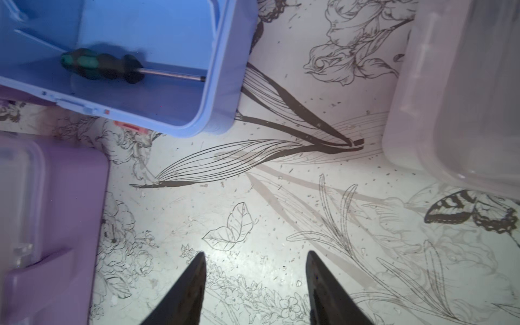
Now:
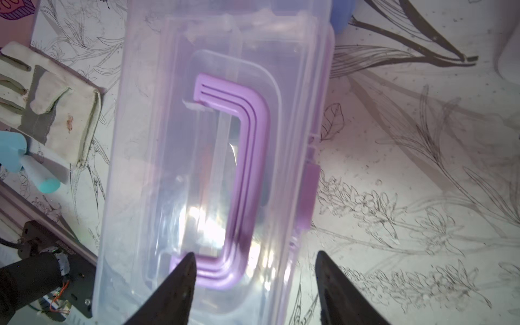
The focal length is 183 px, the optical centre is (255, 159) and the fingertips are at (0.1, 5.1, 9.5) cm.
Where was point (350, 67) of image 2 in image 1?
[246, 163]
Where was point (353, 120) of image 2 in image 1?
[261, 219]
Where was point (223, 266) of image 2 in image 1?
out of view
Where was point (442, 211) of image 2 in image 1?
[368, 309]
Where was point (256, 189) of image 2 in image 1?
out of view
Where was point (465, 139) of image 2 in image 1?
[371, 227]
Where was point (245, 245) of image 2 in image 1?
out of view
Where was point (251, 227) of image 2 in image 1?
out of view
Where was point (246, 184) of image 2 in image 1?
out of view
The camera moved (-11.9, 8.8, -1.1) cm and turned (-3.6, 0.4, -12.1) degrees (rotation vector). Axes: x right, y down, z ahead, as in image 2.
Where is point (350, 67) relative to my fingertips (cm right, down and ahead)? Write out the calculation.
Same point in image 1: (246, 163)
Lens distortion: small
Without the rotation = (246, 163) rotated by (3.6, -0.4, 12.1) degrees = (245, 149)
Shift in x = 245 - 350 = -105 px
Pixels from centre = 245 - 255 = -10 px
Depth = (focal length * move right - pixels from centre * move ahead) / shift = (183 * (-11.9) - (-10) * (-1.1)) / (-105) = (-2177.7 - 11) / (-105) = -2188.7 / (-105) = 20.8 cm
Right of the camera ~ 10.8 cm
Down from the camera ~ -9.8 cm
From the fingertips = (right, down, depth) - fingertips = (10.8, -9.8, 20.8) - (0.1, 5.1, 9.5) = (10.7, -14.9, 11.3) cm
Would closing now pinch that exact spot? no
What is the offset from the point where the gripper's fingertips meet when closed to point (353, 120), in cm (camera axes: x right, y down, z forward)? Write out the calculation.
Same point in image 1: (261, 219)
Lens distortion: small
Without the rotation = (261, 219) rotated by (3.6, -0.4, 12.1) degrees = (248, 206)
Shift in x = 248 - 353 = -105 px
Pixels from centre = 248 - 255 = -7 px
Depth = (focal length * move right - pixels from centre * move ahead) / shift = (183 * (-11.9) - (-7) * (-1.1)) / (-105) = (-2177.7 - 7.7) / (-105) = -2185.4 / (-105) = 20.8 cm
Right of the camera ~ 11.1 cm
Down from the camera ~ -4.1 cm
From the fingertips = (right, down, depth) - fingertips = (11.1, -4.1, 20.8) - (0.1, 5.1, 9.5) = (11.0, -9.2, 11.3) cm
Would closing now pinch that exact spot? no
